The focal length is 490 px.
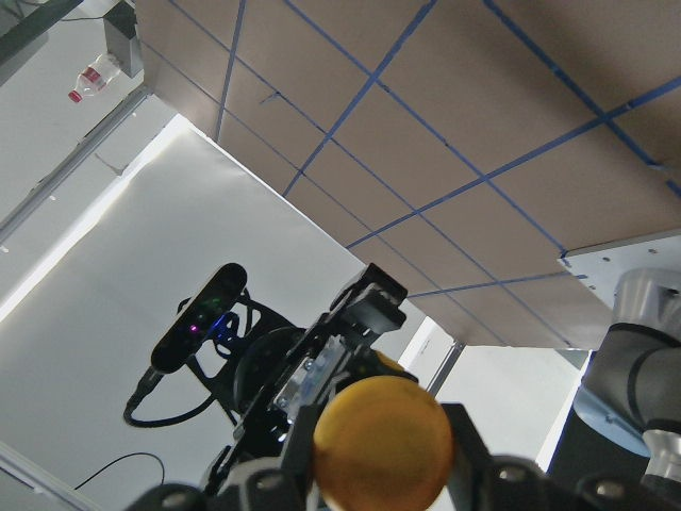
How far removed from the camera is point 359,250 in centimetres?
143.1

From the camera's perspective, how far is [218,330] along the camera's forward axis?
12.92 inches

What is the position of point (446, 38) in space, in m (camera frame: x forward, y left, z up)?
(0.619, -0.130, 0.271)

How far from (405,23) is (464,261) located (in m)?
0.58

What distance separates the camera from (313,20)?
0.74 metres

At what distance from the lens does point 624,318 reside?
0.72 metres

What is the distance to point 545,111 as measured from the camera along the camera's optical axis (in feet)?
2.03

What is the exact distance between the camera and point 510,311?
3.796 ft

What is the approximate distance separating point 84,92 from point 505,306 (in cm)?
122.3

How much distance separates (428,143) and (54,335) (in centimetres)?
214.7

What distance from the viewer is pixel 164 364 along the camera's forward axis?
1.048 feet

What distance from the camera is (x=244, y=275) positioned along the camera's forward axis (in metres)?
0.33

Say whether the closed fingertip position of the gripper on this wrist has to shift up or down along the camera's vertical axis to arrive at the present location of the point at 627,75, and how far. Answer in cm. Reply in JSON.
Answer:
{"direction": "up", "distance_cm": 24.7}

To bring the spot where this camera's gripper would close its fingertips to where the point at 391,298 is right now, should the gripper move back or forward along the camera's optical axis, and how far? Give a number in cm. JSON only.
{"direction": "forward", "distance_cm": 8.5}

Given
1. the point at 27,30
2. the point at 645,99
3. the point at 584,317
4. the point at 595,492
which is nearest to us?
the point at 595,492

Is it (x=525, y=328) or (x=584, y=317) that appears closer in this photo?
(x=584, y=317)

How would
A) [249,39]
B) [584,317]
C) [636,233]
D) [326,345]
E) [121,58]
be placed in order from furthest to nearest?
[121,58], [584,317], [249,39], [636,233], [326,345]

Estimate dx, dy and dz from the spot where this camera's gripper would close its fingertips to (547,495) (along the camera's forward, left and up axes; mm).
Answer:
(-58, -31, 8)

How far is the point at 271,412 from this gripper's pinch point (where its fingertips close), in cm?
11.0

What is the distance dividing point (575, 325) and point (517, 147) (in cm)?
49.7

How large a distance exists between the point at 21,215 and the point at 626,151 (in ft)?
4.35

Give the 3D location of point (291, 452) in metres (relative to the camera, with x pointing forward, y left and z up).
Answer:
(0.124, 0.013, -0.049)

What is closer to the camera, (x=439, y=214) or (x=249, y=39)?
(x=249, y=39)

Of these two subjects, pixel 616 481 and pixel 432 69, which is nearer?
pixel 616 481

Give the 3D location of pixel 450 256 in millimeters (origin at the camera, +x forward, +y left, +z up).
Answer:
(1108, -241, -1)

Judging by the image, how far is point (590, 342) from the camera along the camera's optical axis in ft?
3.44

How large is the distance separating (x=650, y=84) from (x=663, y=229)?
0.24m
